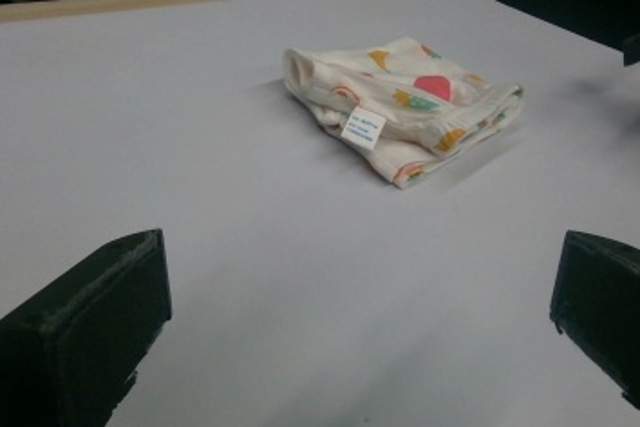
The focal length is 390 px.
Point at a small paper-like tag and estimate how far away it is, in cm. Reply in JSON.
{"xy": [362, 127], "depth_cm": 23.2}
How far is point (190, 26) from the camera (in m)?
0.349
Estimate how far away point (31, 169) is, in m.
0.200
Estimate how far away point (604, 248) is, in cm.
7.5
